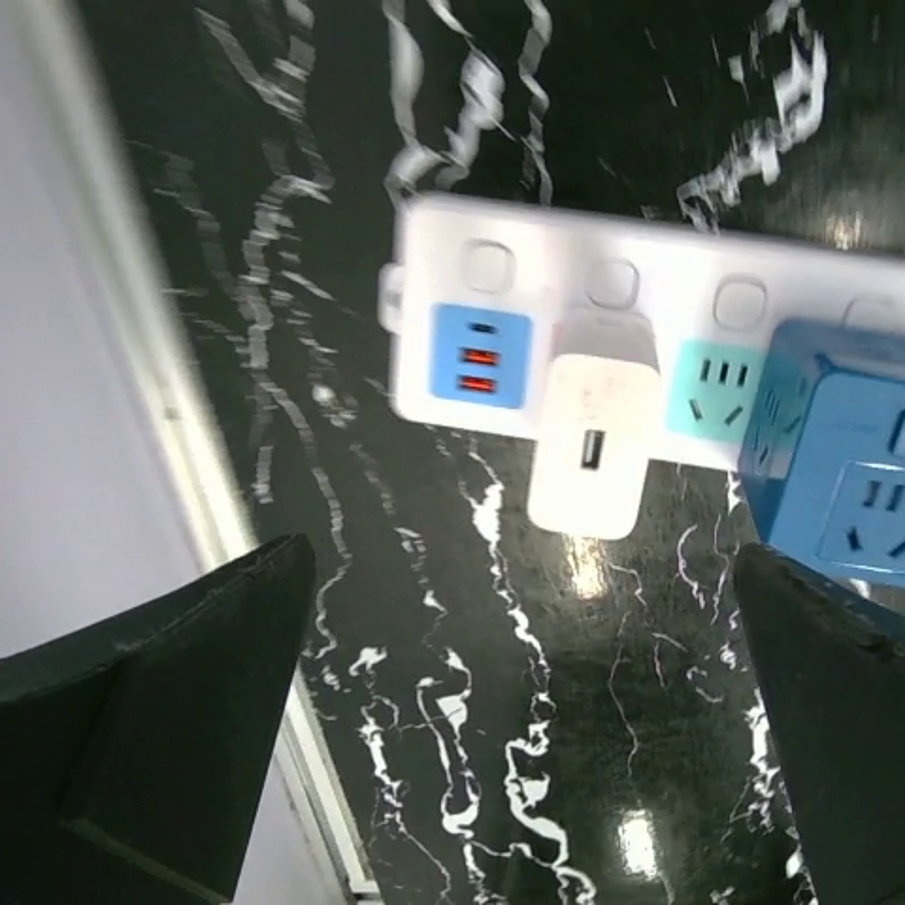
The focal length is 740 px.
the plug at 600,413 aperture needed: 3.1 centimetres.
